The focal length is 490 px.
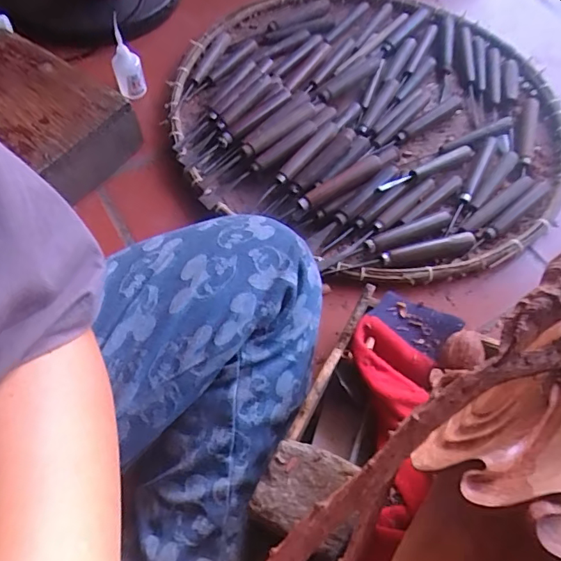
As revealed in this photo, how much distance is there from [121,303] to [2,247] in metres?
0.183

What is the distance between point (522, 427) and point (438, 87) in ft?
1.974

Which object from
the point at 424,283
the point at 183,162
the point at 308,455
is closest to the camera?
the point at 308,455

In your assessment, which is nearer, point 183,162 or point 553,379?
point 553,379

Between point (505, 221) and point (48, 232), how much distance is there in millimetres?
505

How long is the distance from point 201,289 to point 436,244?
0.297 meters

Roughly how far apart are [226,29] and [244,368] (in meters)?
0.524

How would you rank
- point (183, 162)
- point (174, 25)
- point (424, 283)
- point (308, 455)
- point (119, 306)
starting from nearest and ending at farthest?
point (308, 455) < point (119, 306) < point (424, 283) < point (183, 162) < point (174, 25)

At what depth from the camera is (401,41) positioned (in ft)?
2.351

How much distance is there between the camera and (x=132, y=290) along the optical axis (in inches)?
15.50

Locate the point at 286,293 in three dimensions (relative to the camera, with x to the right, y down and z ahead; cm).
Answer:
(0.5, 1.0, 39.5)

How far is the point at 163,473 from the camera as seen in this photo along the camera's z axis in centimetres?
39.5

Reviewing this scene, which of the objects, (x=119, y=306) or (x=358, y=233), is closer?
(x=119, y=306)

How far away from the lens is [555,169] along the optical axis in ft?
2.006

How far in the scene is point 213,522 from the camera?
1.228 ft

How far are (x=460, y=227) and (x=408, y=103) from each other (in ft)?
0.667

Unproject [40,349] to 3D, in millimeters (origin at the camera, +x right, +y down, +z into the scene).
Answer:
(-108, 31, 224)

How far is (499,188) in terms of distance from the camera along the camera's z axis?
1.967ft

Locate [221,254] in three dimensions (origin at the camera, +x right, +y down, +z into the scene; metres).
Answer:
(-0.049, -0.021, 0.406)

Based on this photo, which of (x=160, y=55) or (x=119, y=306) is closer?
(x=119, y=306)

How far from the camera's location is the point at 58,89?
0.583 m

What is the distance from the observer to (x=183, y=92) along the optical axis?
658mm

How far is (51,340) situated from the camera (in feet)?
0.747
